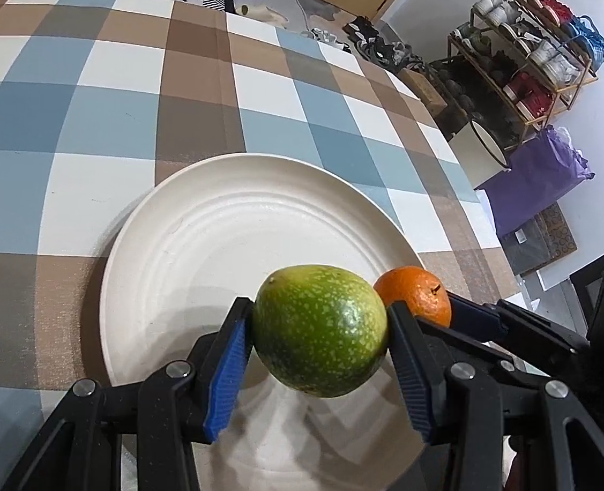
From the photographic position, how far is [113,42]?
228 millimetres

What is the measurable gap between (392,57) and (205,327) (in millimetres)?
2062

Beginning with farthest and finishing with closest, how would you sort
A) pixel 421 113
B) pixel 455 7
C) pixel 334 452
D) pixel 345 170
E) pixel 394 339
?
pixel 455 7 → pixel 421 113 → pixel 345 170 → pixel 334 452 → pixel 394 339

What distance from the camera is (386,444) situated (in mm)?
175

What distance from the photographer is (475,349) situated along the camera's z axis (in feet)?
0.43

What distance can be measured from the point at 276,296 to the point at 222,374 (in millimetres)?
35

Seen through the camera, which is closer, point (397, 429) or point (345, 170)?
point (397, 429)

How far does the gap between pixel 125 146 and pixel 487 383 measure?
23.5 centimetres

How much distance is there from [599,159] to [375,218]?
1713 millimetres

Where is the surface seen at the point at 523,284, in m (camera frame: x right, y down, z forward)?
(1.208, 0.239, 1.505)

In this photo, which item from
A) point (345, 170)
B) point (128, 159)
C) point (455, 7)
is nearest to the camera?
point (128, 159)

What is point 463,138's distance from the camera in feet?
4.22

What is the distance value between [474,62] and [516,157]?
585 mm

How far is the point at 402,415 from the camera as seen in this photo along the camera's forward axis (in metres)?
0.19

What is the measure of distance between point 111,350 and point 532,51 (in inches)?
71.62

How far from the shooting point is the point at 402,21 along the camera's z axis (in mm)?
2173

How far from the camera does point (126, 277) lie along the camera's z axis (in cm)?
14.5

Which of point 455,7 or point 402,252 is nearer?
point 402,252

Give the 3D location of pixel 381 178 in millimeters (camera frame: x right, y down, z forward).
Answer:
(82, -68, 327)

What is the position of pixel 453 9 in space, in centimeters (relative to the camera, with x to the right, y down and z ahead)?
(108.7, -170.2, 175.0)

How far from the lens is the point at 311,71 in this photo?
0.37m

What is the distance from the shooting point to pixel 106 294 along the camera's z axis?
0.413 ft

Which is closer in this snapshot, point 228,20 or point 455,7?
point 228,20
